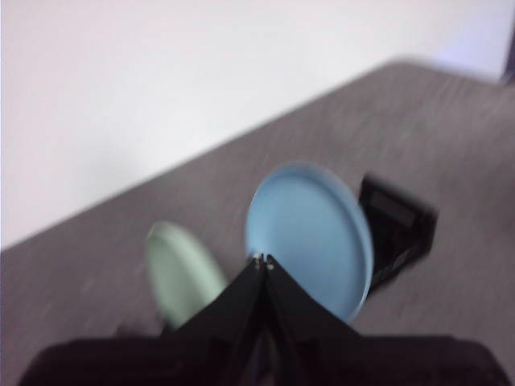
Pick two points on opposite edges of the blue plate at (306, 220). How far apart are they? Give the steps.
Real size ≈ 17.9 cm
Opposite edges: (257, 190), (372, 271)
Size in pixels = sqrt((372 - 257)^2 + (271 - 190)^2) = 141 px
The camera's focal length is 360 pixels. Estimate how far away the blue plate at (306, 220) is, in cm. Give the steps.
Depth = focal length * real size / size in pixels = 360 * 17.9 / 141 = 45.7 cm
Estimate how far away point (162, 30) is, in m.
0.66
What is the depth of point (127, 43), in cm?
63.7
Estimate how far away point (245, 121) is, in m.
0.84
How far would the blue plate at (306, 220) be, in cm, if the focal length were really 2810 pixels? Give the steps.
Depth = focal length * real size / size in pixels = 2810 * 17.9 / 141 = 356.7 cm
